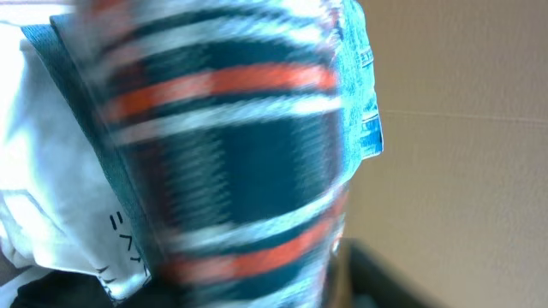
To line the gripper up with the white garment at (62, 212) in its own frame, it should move 11.6 cm to the left and 2.3 cm down.
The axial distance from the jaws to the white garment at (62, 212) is 5.0 cm.
